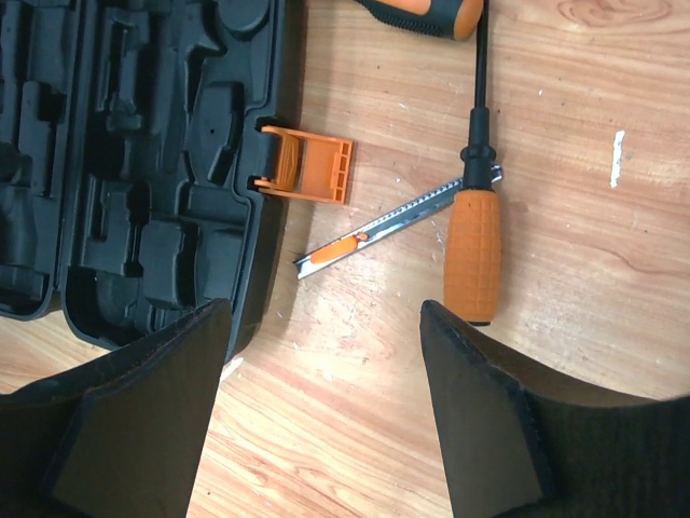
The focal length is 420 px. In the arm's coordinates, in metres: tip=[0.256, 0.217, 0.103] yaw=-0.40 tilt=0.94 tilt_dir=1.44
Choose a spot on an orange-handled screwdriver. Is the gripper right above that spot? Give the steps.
Orange-handled screwdriver: pixel (474, 243)
Going straight down, the gripper lands at: (384, 295)
Offset right in the picture ~ 0.048 m
Offset up in the picture ~ 0.027 m
Picture right, in the arm's axes = (cos(yaw), sin(yaw)) = (cos(-0.40), sin(-0.40)) = (0.921, -0.389)
Picture up, in the arm's axes = (-sin(yaw), cos(yaw)) = (0.389, 0.921)
Move = offset right * picture right + offset up * picture up = 0.048 * (0.921, -0.389) + 0.027 * (0.389, 0.921) = (0.055, 0.006) m
New position = tip + move = (0.256, 0.217) + (0.055, 0.006) = (0.311, 0.223) m
Distance to move = sqrt(0.055**2 + 0.006**2) = 0.055 m
Lined up (within 0.02 m)? 0.055 >= 0.02, so no
